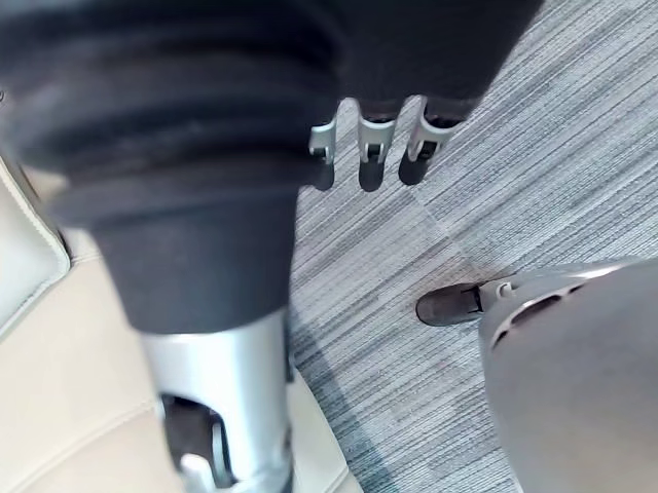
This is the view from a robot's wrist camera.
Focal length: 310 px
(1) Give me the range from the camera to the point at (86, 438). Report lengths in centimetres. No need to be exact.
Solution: The point at (86, 438) sits about 32 centimetres away.
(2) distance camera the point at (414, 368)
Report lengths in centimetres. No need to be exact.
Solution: 58 centimetres from the camera.
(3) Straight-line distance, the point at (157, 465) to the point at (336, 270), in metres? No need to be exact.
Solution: About 0.45 metres.
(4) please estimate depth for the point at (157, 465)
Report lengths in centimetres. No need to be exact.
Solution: About 30 centimetres from the camera.
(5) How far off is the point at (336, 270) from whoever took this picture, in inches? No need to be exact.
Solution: Its depth is about 26 inches.
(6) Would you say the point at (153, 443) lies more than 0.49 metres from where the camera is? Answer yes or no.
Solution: no
